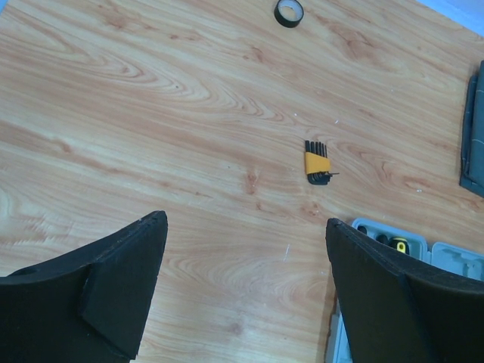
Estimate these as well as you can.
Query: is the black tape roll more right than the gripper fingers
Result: yes
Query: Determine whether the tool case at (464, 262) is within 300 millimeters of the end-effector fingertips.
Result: no
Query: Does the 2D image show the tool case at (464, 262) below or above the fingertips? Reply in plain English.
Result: The tool case at (464, 262) appears below the fingertips in the 2D image.
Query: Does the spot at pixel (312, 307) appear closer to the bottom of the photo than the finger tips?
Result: Yes.
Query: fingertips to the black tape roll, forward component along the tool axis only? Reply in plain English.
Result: The black tape roll is 368 millimeters ahead.
